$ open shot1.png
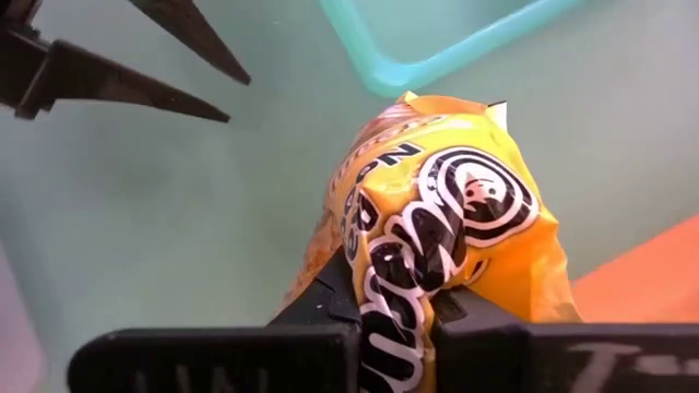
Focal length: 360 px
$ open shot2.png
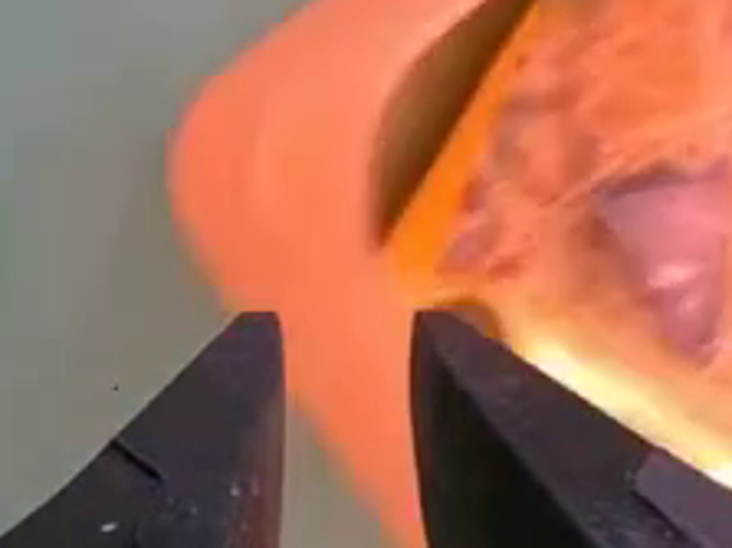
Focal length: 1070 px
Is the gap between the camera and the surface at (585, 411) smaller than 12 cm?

yes

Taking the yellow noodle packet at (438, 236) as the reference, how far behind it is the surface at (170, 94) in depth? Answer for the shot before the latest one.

9.1 cm

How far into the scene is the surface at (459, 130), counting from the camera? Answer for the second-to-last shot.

9.1 cm

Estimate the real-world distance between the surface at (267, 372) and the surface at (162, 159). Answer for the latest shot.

9.3 cm

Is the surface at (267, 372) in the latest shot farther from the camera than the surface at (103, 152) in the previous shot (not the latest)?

no

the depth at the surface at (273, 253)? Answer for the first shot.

21.7 cm

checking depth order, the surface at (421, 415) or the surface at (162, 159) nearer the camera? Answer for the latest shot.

the surface at (421, 415)

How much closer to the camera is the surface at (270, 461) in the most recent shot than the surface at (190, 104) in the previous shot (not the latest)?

9.0 cm

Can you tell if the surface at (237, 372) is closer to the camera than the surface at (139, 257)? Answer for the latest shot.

yes

